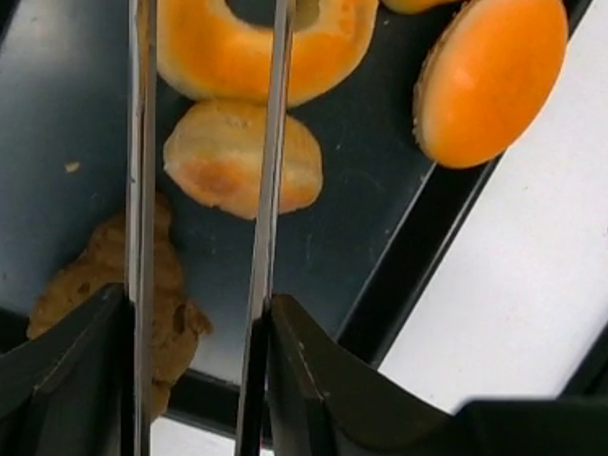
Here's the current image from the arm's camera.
Input: What's the depth to the orange round bun at <489, 67>, in inches?
Output: 11 inches or so.
